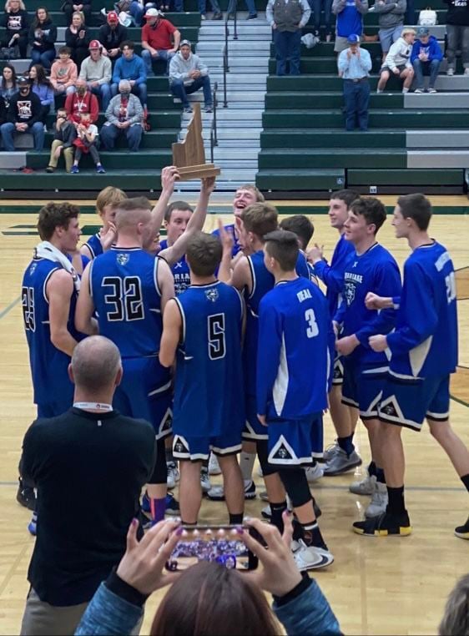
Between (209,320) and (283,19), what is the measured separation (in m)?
15.5

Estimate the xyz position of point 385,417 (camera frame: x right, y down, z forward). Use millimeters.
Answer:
(822, 544, 5391)

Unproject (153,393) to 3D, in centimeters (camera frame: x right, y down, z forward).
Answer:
(-44, 41, 531)

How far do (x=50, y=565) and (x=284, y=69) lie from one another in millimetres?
18331

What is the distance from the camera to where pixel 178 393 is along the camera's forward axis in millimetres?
5188

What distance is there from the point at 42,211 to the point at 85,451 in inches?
102

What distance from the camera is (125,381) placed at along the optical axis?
5254mm

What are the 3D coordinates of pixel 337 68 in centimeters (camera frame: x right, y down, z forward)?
(216, -522, 2069)

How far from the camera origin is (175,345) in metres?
5.09

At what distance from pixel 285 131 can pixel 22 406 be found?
13.4 m

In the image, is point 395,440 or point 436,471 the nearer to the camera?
point 395,440

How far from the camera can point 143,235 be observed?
5.42 m

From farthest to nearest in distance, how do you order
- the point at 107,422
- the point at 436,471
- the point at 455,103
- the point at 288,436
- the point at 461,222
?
the point at 455,103 → the point at 461,222 → the point at 436,471 → the point at 288,436 → the point at 107,422

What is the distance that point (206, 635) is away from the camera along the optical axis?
71.9 inches

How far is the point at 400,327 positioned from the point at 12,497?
2.60m

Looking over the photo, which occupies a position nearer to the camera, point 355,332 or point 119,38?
point 355,332

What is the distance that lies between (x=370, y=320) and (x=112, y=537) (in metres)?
2.60

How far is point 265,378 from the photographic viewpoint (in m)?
4.95

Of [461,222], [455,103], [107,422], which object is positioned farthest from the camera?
[455,103]

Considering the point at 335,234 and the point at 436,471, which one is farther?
the point at 335,234

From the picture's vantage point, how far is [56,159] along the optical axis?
18453 mm

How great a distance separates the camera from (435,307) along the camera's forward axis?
522 centimetres

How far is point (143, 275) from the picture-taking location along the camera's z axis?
5.22m
